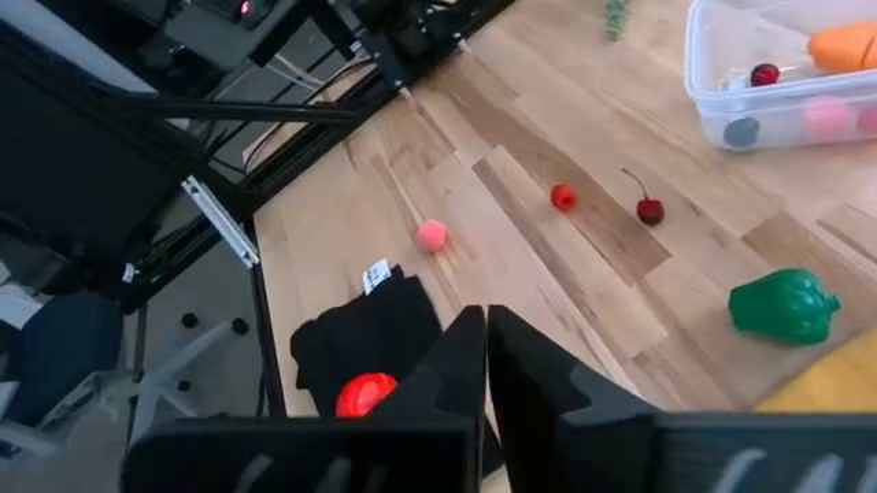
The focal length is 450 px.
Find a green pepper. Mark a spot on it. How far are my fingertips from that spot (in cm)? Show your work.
Where the fingertips would meet: at (490, 324), depth: about 10.9 cm
Green pepper: at (781, 307), depth: about 27.7 cm
Ahead = object depth - fingertip depth = 27.7 - 10.9 = 16.8 cm
Right of the fingertips: about 19.9 cm
Down from the fingertips: about 1.9 cm
Distance = sqrt(ahead^2 + right^2 + down^2) = sqrt(16.8^2 + 19.9^2 + 1.9^2) = 26.1 cm
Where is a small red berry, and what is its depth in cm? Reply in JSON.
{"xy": [565, 197], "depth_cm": 42.3}
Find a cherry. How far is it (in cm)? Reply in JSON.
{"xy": [650, 207], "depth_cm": 37.8}
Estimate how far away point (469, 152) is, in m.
0.534
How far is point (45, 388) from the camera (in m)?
1.351
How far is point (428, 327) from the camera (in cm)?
43.3
